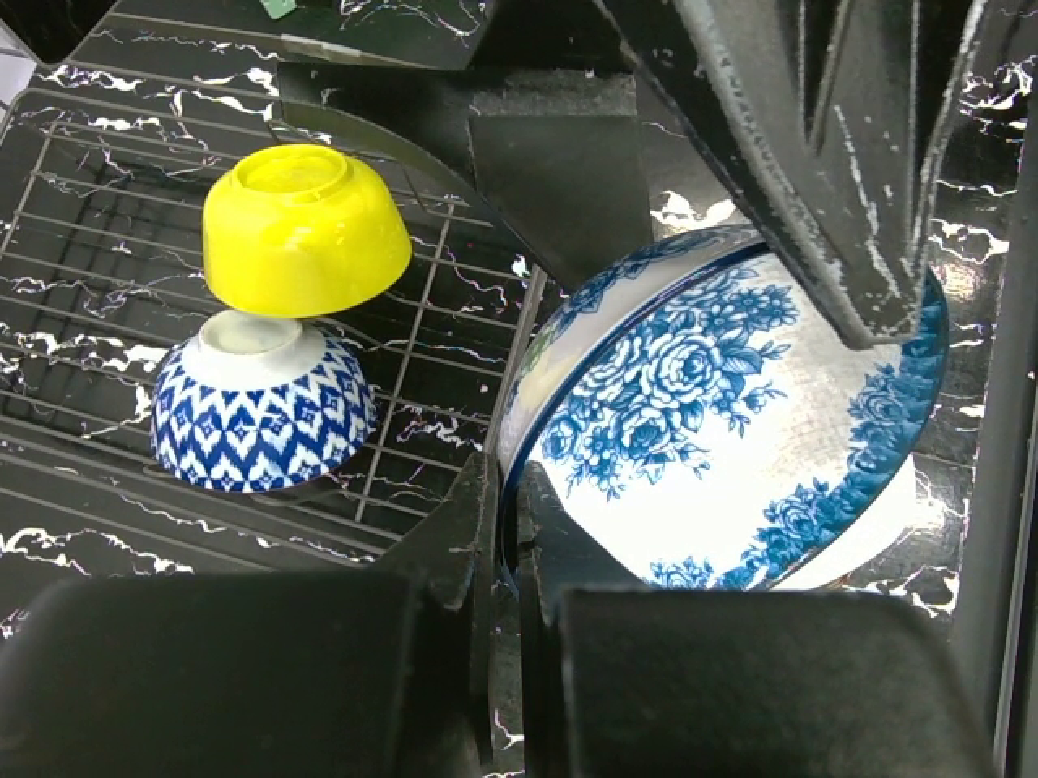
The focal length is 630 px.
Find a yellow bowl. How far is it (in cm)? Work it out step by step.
Location: (304, 234)
Opposite edges: (203, 230), (406, 230)
Apparent size = 406 - 203 = 203 px
Physical size ≈ 10.2 cm
Depth = focal length · physical size / apparent size = 630 · 10.2 / 203 = 31.7 cm
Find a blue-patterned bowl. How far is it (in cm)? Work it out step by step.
Location: (265, 404)
Opposite edges: (154, 401), (373, 401)
Apparent size = 373 - 154 = 219 px
Physical size ≈ 10.5 cm
Depth = focal length · physical size / apparent size = 630 · 10.5 / 219 = 30.2 cm
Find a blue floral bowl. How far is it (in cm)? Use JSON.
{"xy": [701, 420], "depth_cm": 17.5}
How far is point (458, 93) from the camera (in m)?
0.166
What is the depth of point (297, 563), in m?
0.387
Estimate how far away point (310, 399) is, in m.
0.307
